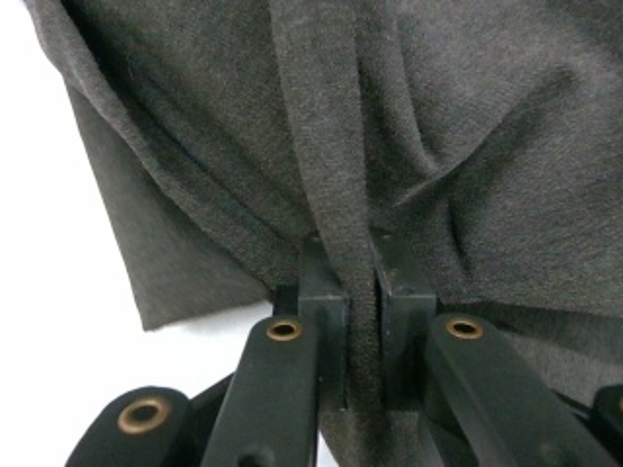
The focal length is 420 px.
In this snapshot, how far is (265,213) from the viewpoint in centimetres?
12.9

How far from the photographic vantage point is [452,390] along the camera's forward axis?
0.200ft

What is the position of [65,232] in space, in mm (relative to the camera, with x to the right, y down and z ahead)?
(-79, 0, 135)

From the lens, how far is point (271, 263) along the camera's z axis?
0.428 ft

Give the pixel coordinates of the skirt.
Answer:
(329, 176)

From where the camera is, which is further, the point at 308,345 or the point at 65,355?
the point at 65,355

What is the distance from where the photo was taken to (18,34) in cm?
14.2

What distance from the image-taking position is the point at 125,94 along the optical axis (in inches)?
4.95

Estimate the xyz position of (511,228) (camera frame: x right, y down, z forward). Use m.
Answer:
(0.064, -0.002, 0.136)

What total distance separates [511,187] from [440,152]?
26mm

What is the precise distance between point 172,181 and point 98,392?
2.71 inches

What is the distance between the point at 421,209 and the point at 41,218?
12.3cm

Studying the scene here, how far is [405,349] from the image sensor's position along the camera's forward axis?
80mm

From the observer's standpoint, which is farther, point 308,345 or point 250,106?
point 250,106

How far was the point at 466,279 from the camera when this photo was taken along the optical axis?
141 mm

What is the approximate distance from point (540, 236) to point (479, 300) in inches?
1.11

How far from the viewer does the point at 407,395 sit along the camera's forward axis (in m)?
0.08
